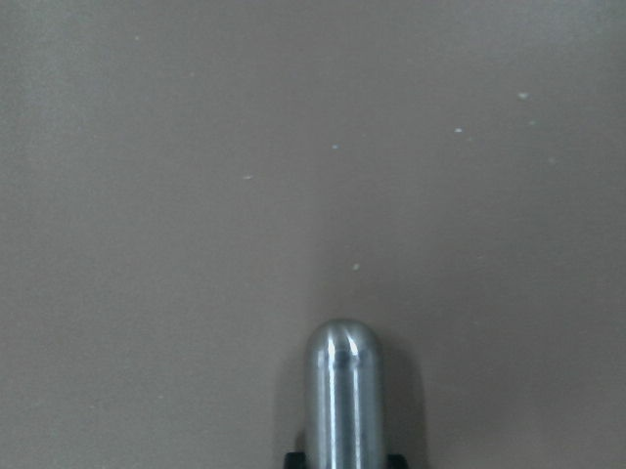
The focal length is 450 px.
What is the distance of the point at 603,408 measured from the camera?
0.150 meters

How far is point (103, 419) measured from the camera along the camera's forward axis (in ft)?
0.512

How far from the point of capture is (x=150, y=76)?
164mm

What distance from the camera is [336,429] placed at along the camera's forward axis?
13.5 cm

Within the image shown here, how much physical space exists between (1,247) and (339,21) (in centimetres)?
14.5

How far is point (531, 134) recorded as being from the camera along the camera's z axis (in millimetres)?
157

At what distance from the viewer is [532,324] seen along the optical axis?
0.152m

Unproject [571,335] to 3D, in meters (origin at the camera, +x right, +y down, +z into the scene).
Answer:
(0.086, 0.033, 0.152)

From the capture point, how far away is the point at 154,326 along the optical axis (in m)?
0.158

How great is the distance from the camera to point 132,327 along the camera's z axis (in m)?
0.158

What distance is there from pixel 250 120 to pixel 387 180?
2.07 inches

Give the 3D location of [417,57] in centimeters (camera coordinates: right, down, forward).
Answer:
(3.6, -6.3, 16.0)

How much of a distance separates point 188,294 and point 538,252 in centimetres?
12.0

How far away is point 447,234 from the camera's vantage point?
15.6cm

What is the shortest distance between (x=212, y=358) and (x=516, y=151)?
0.414ft

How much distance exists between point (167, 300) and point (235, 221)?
0.118 ft

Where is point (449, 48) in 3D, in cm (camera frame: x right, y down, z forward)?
(4.8, -6.6, 16.0)

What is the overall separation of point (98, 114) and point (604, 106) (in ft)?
0.584
